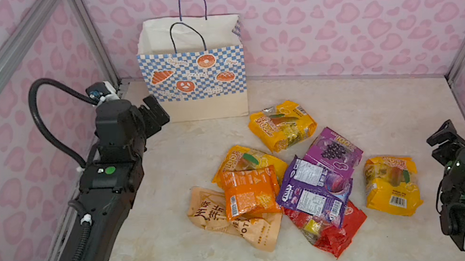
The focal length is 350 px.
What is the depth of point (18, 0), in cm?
79.9
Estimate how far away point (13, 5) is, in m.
0.786
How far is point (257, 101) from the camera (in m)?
1.177
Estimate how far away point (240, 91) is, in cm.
104.4
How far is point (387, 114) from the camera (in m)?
1.140
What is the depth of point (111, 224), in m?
0.500
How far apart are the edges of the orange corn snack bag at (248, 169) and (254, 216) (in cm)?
11.3
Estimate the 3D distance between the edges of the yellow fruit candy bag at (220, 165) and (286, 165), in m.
0.183
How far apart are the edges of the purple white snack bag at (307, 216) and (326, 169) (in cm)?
12.9
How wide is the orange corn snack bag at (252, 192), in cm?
14.3
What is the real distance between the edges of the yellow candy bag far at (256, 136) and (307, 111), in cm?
17.1
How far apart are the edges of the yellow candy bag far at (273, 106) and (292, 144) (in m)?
0.144
